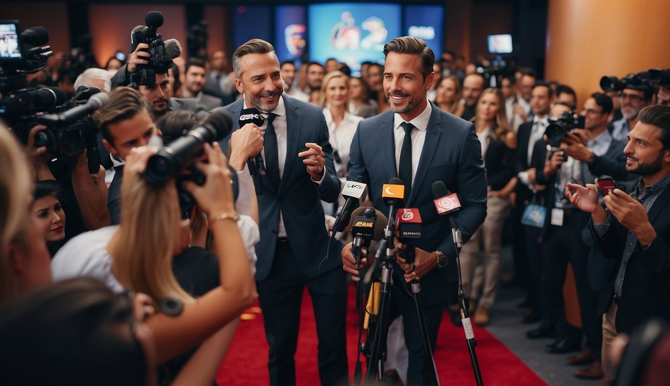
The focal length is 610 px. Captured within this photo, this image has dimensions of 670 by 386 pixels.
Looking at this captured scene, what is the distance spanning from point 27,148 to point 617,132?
392 centimetres

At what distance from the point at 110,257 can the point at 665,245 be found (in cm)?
199

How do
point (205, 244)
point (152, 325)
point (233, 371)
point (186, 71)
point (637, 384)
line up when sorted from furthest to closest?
point (186, 71) → point (233, 371) → point (205, 244) → point (152, 325) → point (637, 384)

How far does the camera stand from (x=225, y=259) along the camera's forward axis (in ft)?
4.53

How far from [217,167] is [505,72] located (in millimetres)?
6112

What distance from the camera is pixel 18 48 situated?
2.40 m

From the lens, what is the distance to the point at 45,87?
2.31m

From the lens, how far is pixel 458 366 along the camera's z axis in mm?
3780

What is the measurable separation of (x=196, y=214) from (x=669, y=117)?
2020mm

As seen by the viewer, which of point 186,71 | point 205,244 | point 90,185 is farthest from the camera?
point 186,71

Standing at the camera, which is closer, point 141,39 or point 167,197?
point 167,197

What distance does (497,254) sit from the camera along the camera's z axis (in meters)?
4.64

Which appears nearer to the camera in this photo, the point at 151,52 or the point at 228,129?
the point at 228,129

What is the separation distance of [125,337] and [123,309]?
5 cm

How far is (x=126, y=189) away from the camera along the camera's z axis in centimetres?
140

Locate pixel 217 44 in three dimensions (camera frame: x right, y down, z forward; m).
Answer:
(-3.50, -4.45, 18.20)

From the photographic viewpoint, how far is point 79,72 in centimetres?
644

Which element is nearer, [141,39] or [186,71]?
[141,39]

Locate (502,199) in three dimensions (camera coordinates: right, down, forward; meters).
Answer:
(1.29, 0.05, 4.69)

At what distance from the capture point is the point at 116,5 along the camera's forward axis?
17150mm

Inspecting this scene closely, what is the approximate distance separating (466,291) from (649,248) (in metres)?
2.43

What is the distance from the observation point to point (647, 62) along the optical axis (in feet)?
13.4

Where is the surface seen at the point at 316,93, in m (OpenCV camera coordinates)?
(-0.20, -1.06, 6.44)
